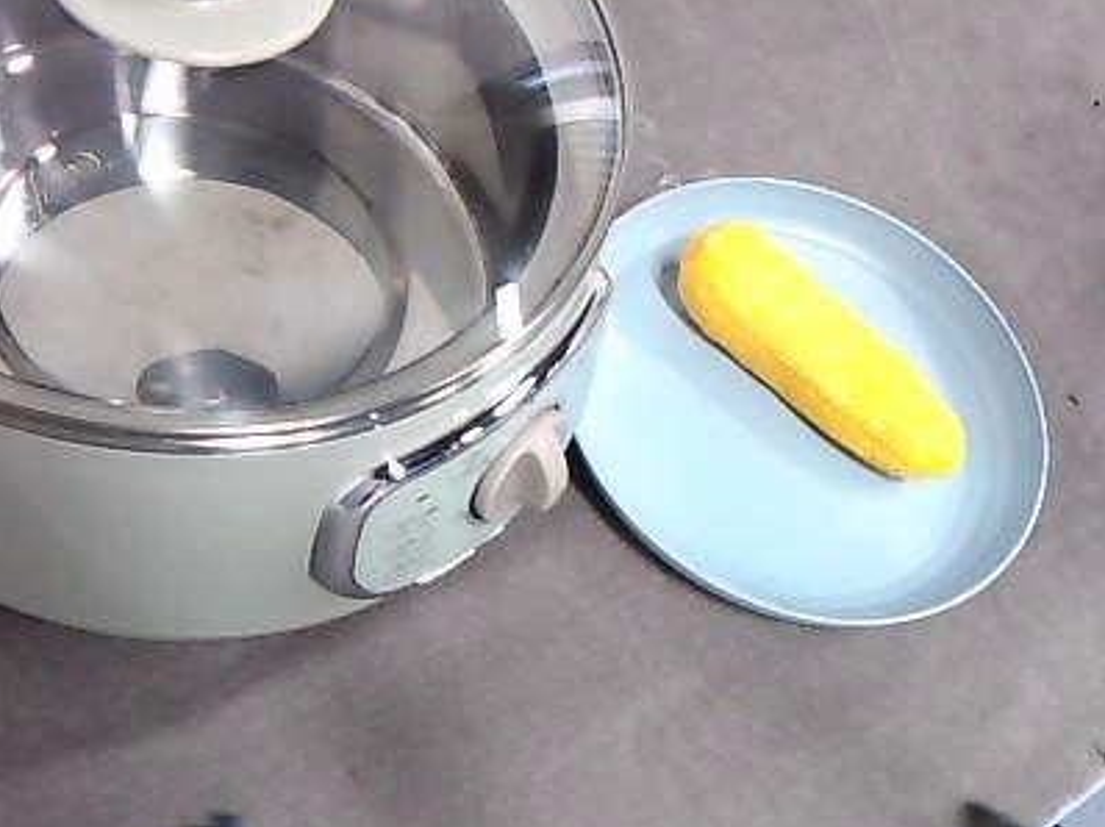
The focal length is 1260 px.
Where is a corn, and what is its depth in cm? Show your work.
Position in the image: (823, 345)
Edges: (686, 240), (957, 470)
Size in pixels = sqrt((957 - 686)^2 + (470 - 240)^2) = 355 px
Physical size: about 13.9 cm
Distance = focal length * physical size / size in pixels = 1260 * 13.9 / 355 = 49.3 cm
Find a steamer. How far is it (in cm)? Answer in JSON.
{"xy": [106, 523], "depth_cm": 31.9}
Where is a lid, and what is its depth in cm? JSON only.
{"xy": [467, 95], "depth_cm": 40.8}
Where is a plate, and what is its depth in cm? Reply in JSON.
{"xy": [798, 523], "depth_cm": 47.5}
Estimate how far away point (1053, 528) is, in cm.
50.9
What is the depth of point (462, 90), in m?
0.409
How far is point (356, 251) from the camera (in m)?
0.435
